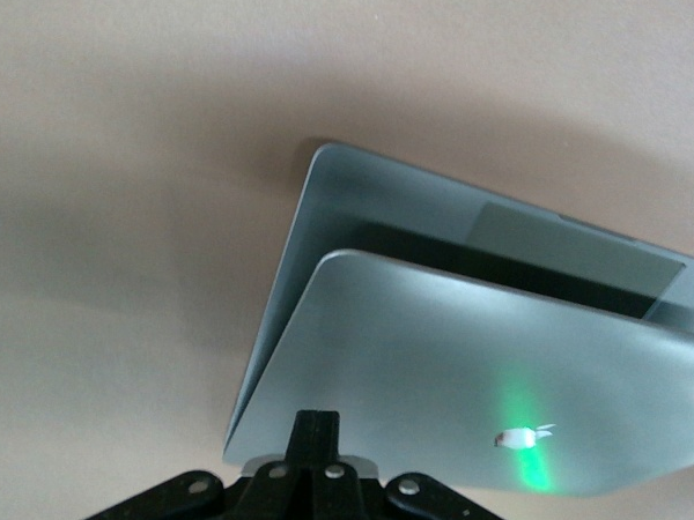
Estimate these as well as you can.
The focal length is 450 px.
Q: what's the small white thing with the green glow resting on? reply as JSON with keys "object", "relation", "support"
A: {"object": "small white item", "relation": "on", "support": "laptop lid"}
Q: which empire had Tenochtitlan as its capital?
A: The Aztec Empire
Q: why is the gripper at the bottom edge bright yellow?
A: It isn't yellow, it's black.
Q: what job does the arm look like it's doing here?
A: Maybe closing or opening a laptop
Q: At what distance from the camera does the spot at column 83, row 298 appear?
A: Approximately 217 mm
